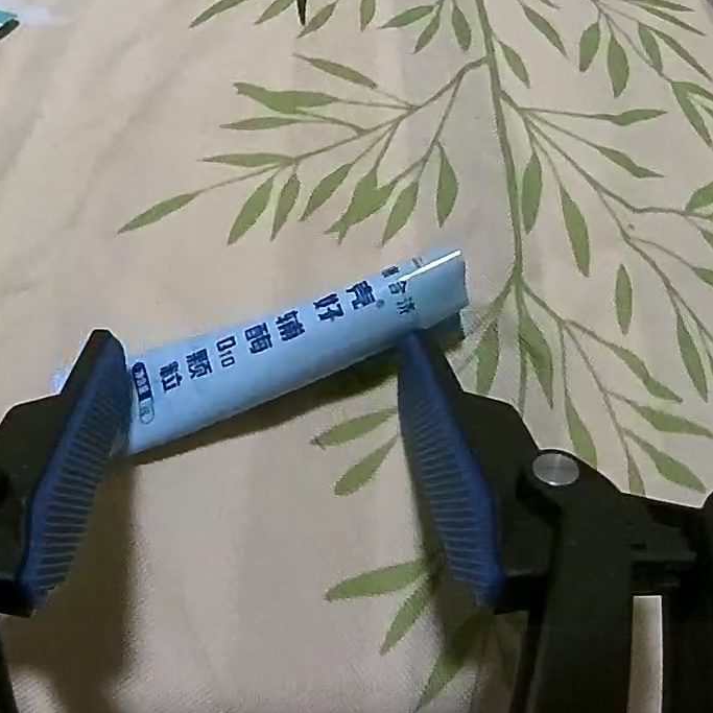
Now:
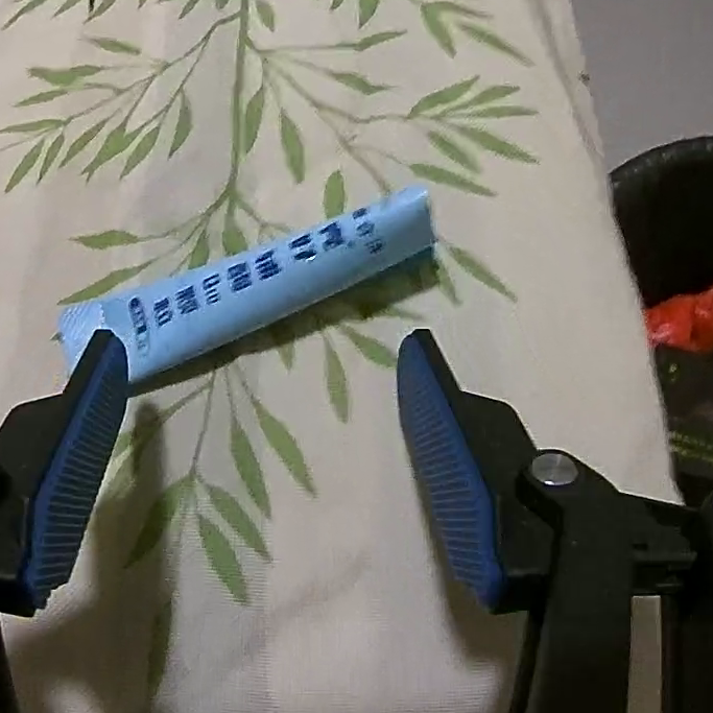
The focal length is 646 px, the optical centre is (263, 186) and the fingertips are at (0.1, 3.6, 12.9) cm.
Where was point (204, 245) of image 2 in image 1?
[493, 337]
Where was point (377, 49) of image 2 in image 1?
[638, 127]
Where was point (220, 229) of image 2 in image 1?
[514, 320]
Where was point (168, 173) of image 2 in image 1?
[441, 244]
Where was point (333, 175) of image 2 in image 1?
[619, 269]
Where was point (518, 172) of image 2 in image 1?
out of view
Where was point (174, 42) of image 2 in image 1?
[415, 80]
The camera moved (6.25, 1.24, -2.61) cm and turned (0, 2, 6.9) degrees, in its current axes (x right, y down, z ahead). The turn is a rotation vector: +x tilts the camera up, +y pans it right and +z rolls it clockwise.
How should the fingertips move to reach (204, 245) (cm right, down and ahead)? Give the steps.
Match in image 1: (493, 337)
Lens distortion: large, but it mostly cancels out here
Corrected for the turn = (493, 337) rotated by (0, -2, -6.9) degrees = (484, 308)
Shift in x = 484 - 204 = 280 px
Pixels from centre = 484 - 263 = 221 px
Depth = (focal length × move right - pixels from centre × move ahead) / shift = (646 × 6.25 - 221 × (-2.61)) / 280 = (4037.5 - (-576.81)) / 280 = 4614.31 / 280 = 16.5 cm
Right of the camera = (x - centre x) × depth / focal length = (204 - 263) × 16.5 / 646 = -1.5 cm
Down from the camera = (y - centre y) × depth / focal length = (245 - 186) × 16.5 / 646 = 1.5 cm
Offset = (right, down, depth) - fingertips = (-1.5, 1.5, 16.5) - (0.1, 3.6, 12.9) = (-1.6, -2.1, 3.6) cm
Between the fingers? no
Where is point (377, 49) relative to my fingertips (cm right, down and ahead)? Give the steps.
Match in image 1: (638, 127)
Lens distortion: too large to triangulate
Estimated depth ≈ 18.8 cm
Right of the camera = (x - centre x) × depth / focal length = (377 - 263) × 18.8 / 646 = 3.3 cm
Down from the camera = (y - centre y) × depth / focal length = (49 - 186) × 18.8 / 646 = -4.0 cm
Offset = (right, down, depth) - fingertips = (3.3, -4.0, 18.8) - (0.1, 3.6, 12.9) = (3.2, -7.6, 5.9) cm
Between the fingers? no
